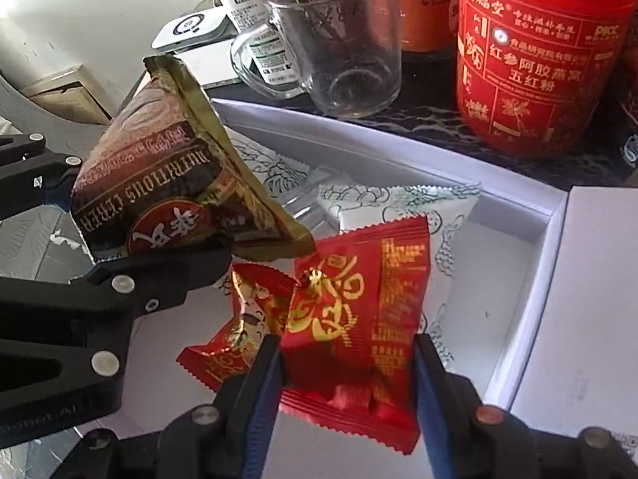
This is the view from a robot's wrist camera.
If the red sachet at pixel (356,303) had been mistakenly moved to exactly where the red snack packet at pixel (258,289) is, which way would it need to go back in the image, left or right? right
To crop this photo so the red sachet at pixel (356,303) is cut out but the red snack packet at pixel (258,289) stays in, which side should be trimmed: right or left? right
